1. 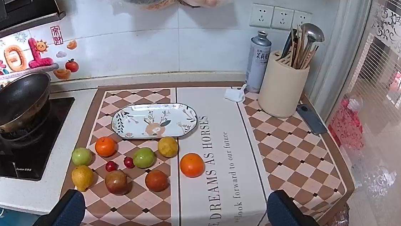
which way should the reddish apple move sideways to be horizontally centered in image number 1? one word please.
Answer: right
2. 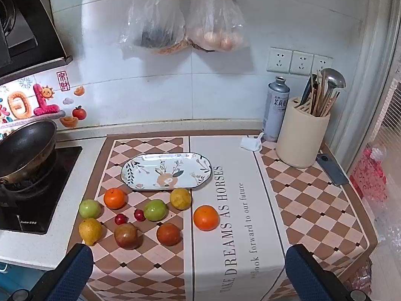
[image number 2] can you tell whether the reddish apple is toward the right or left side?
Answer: left
